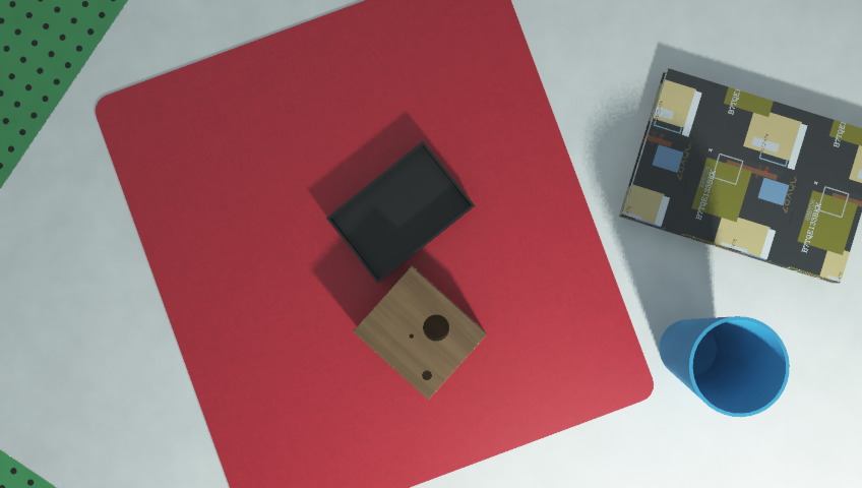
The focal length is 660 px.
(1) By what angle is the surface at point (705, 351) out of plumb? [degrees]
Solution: 90
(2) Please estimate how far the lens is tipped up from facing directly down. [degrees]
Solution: 1
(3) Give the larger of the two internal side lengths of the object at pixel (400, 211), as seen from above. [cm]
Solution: 11.5
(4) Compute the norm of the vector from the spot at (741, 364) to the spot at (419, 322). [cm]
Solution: 29.7
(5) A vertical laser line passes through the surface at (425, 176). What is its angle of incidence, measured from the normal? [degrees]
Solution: 0
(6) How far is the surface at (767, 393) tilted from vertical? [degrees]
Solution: 7
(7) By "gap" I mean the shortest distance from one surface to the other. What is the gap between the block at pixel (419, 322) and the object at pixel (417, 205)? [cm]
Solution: 0.7
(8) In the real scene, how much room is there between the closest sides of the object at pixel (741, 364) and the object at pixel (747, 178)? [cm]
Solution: 7.3
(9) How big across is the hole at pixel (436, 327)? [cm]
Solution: 2.5
